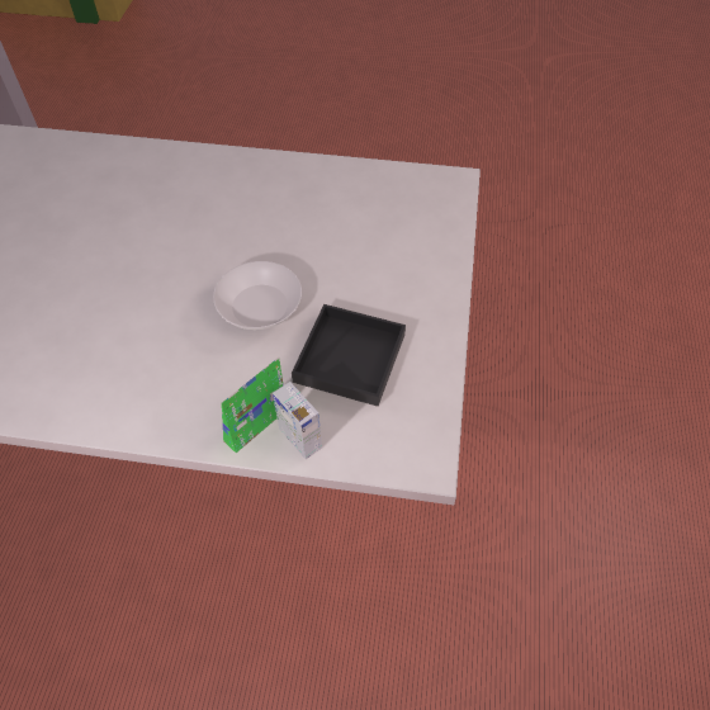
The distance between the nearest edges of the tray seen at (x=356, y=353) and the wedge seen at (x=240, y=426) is 4.0 centimeters.
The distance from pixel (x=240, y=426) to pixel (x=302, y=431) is 9.7 centimeters.
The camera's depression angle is 54°.
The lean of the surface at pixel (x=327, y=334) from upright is 89°.
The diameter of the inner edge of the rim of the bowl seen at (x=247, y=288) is 14.3 centimeters.
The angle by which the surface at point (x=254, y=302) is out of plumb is 90°.
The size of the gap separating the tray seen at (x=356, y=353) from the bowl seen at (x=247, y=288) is 3.6 centimeters.
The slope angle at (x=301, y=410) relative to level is 1°.
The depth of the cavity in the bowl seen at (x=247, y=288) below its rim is 3.1 centimeters.
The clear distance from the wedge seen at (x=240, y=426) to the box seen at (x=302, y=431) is 1.6 centimeters.
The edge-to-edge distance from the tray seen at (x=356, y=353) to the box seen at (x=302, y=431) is 5.9 centimeters.
